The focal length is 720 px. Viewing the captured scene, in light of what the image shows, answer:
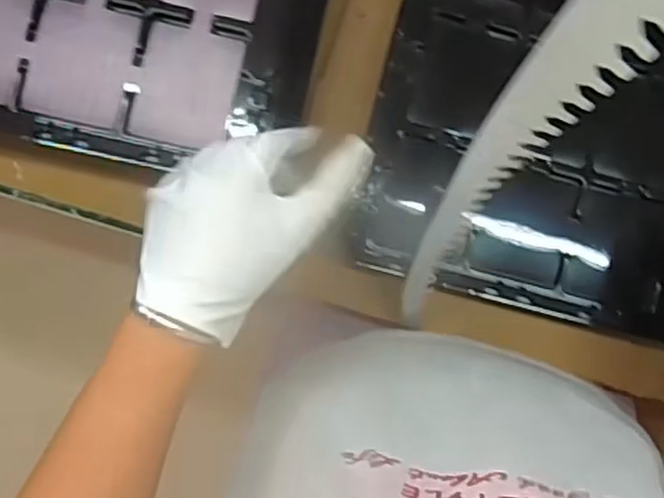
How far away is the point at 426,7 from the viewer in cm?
58.0

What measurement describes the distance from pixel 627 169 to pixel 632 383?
0.206 metres

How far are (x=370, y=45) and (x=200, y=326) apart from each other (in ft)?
1.142

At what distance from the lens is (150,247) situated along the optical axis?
459mm

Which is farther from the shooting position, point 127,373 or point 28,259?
point 28,259

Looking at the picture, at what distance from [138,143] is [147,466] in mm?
249

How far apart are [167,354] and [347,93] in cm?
31.7

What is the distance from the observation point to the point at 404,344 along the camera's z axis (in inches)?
21.71

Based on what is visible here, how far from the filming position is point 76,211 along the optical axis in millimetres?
727

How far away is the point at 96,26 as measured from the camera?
583 mm

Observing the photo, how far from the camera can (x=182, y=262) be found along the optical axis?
442 mm

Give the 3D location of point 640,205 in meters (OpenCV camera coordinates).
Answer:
(0.266, -0.037, 0.584)

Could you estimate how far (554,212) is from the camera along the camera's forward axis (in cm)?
63.0

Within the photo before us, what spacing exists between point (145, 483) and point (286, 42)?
1.097 feet

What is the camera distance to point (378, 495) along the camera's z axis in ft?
1.016

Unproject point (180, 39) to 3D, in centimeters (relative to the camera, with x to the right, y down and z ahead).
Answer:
(-11.2, -16.2, 57.7)

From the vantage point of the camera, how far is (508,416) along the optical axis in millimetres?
419

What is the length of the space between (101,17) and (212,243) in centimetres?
24.6

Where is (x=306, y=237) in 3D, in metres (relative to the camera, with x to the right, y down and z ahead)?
(-0.012, -0.008, 0.452)

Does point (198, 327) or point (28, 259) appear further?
point (28, 259)
